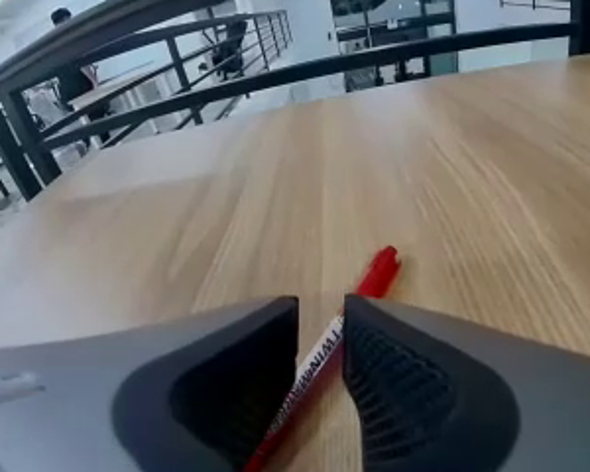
depth from camera for pixel <256, 294>
(Unit: m) 0.191 metres
Pixel <65, 215> vs the red pen: is the first one nearer the camera? (Y/N)
Don't guess: give "null" if it isn't shown. N
Depth check: is pixel <354, 16> in front of pixel <563, 315> from the camera's point of view? (Y/N) N
